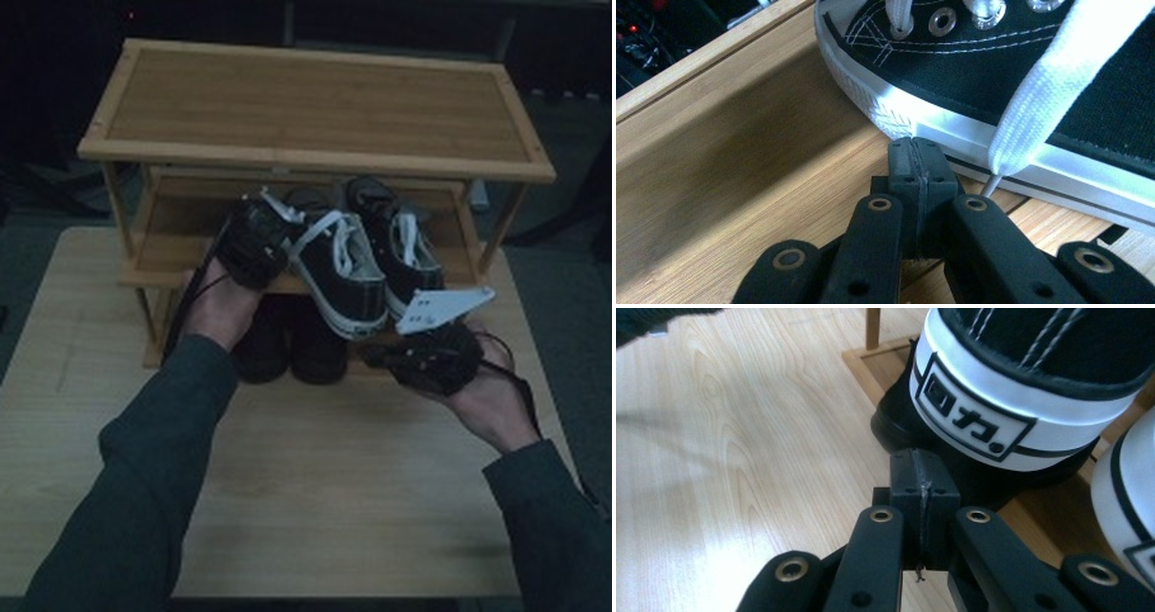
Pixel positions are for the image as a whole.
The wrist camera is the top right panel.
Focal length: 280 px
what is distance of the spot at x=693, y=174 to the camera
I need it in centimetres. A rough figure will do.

15 cm

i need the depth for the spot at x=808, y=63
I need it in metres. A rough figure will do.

0.17 m

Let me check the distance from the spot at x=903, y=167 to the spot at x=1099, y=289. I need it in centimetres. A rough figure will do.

5 cm

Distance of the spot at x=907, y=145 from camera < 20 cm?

yes

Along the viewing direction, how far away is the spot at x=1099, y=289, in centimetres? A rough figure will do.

5 cm

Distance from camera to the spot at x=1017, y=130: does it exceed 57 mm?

yes

